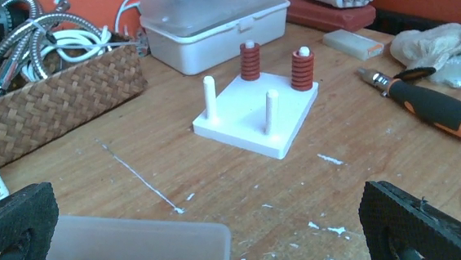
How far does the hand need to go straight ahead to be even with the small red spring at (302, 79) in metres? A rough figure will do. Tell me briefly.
Approx. 0.33 metres.
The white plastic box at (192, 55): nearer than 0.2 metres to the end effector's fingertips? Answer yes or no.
No.
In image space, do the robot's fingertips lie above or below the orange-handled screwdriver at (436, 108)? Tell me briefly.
The robot's fingertips appear below the orange-handled screwdriver at (436, 108) in the 2D image.
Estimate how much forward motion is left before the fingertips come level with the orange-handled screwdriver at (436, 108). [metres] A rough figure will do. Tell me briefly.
Estimated 0.25 metres.
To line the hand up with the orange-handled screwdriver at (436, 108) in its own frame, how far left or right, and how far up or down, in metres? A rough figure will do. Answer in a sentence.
The gripper should go 0.27 metres to the right and 0.11 metres down.
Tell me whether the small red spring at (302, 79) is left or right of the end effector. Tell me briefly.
Looks like right.
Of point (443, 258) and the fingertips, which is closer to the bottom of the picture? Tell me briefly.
Point (443, 258) is closer to the bottom edge than the fingertips.
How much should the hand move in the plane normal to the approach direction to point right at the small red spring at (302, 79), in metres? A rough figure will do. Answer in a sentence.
The gripper should go 0.13 metres to the right and 0.11 metres down.
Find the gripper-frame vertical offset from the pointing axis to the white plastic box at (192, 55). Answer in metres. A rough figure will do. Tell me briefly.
Shift 0.11 metres down.
